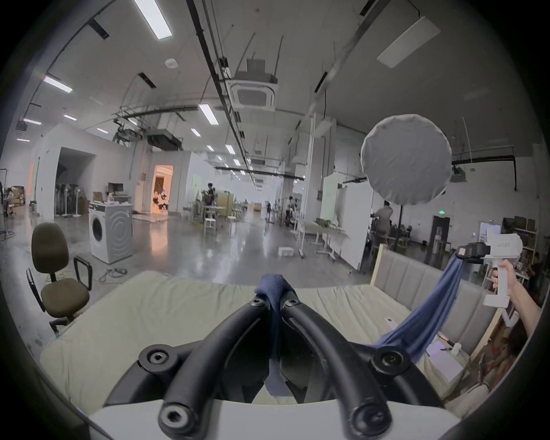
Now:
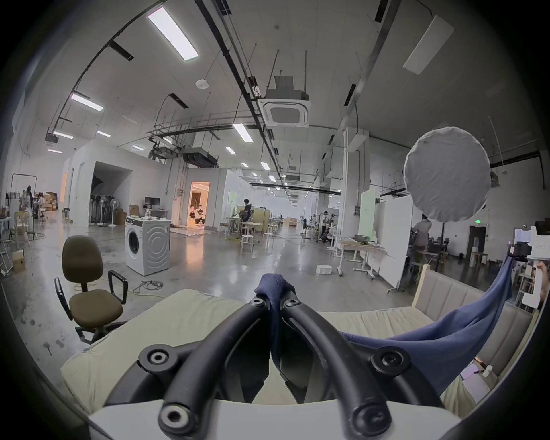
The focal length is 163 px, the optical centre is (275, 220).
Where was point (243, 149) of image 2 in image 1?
[208, 132]
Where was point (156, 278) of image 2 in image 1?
[121, 265]
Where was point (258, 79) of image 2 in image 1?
[229, 60]
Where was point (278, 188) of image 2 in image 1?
[242, 172]
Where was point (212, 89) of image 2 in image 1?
[181, 69]
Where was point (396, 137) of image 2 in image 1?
[364, 127]
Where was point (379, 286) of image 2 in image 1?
[340, 268]
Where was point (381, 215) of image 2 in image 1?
[343, 200]
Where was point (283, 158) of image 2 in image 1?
[248, 142]
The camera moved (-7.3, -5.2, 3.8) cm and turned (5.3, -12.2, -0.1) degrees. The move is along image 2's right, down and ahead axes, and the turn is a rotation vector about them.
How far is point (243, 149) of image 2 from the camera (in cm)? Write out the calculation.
Match in image 1: (208, 132)
Lens distortion: too large to triangulate
Estimated depth ≈ 762.5 cm
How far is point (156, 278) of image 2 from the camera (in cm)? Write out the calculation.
Match in image 1: (121, 265)
Lens distortion: too large to triangulate
Estimated depth ≈ 191.5 cm
